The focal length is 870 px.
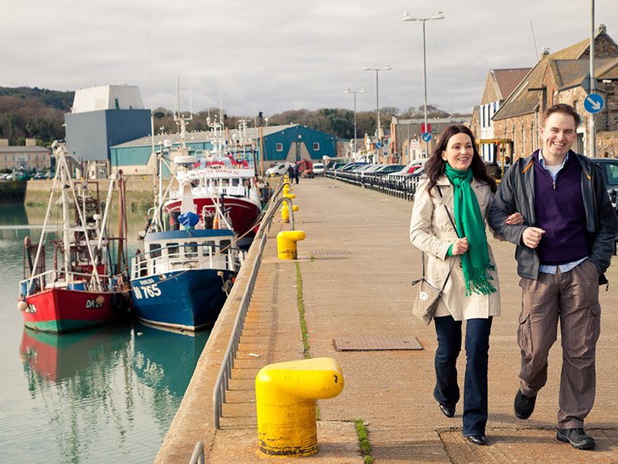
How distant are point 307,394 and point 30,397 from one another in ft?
45.7

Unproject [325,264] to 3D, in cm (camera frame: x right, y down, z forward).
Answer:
(30, 60, 1626)

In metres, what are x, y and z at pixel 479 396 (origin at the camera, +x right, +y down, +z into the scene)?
(1.10, 1.06, 5.60)

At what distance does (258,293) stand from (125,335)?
36.4ft

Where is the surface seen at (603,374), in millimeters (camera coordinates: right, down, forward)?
(2569, 1244, 7605)

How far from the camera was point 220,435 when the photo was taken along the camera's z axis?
5.98 metres

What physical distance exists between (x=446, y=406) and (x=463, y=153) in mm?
1830

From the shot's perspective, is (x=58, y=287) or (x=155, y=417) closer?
(x=155, y=417)

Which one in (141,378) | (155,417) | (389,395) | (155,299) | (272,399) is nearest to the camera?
(272,399)

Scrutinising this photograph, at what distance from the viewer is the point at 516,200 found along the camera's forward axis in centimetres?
573

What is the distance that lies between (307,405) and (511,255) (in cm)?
1198

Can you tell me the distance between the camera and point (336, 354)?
27.9ft

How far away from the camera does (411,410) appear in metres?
6.51

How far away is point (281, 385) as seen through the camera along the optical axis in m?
5.28

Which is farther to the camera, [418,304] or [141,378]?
[141,378]

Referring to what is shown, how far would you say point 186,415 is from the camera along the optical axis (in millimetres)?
6523

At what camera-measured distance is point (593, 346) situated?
18.3 feet

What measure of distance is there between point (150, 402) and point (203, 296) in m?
5.11

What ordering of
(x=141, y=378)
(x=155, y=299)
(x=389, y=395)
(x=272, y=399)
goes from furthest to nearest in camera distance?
(x=155, y=299) > (x=141, y=378) > (x=389, y=395) > (x=272, y=399)

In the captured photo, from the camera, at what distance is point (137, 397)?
17097 mm

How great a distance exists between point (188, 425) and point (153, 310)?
54.2 ft

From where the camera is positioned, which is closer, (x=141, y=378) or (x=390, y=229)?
(x=141, y=378)

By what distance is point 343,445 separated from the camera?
564 cm
